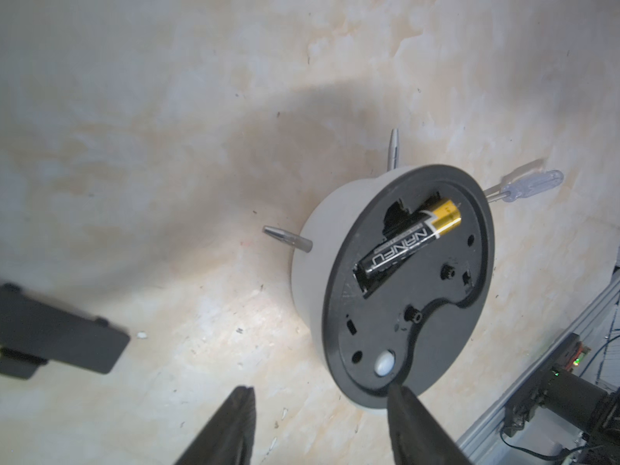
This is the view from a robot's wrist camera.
does the spot at pixel (335, 261) sit further than 5cm away from the lens
Yes
In this picture, how far from the camera is the spot at pixel (93, 143)? No need to be exact.
10cm
Is the spot at pixel (175, 224) at less than 8cm from the camera?
No
Distance from camera: which is greater, the spot at pixel (524, 263) or the spot at pixel (12, 221)?
The spot at pixel (524, 263)
Compute the norm of the vector from the spot at pixel (524, 263) to the spot at pixel (596, 145). No need to be exact.
16cm
